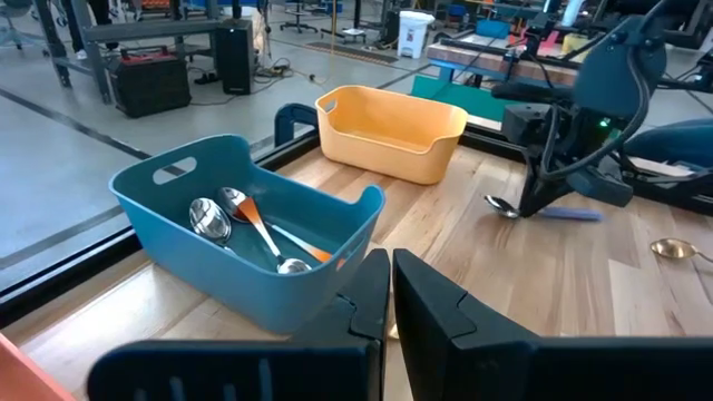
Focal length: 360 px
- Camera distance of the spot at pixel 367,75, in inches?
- approximately 164.4 in
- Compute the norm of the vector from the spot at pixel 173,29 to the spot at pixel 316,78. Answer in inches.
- approximately 55.4 in
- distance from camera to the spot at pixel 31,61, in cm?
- approximately 342.4 cm
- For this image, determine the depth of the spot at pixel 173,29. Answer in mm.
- approximately 3139 mm
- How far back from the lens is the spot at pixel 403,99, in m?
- approximately 0.576 m
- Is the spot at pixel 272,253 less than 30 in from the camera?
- yes
